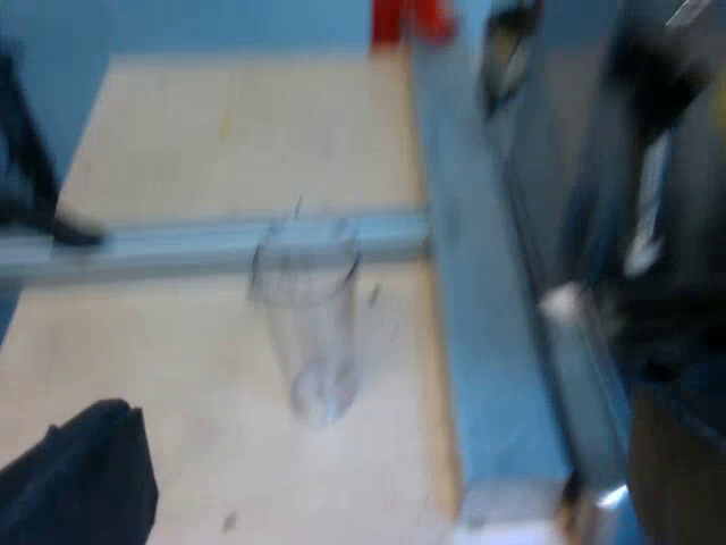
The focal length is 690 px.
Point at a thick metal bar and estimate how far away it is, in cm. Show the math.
Location: (193, 246)
Endpoints: (212, 224), (215, 272)
Apparent size = sqrt((215 - 212)**2 + (272 - 224)**2) = 48 px
True size ~ 3.5 cm
Depth = focal length * true size / apparent size = 690 * 3.5 / 48 = 50.3 cm
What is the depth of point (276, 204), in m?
0.528
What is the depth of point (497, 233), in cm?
43.3
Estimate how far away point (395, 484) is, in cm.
38.7
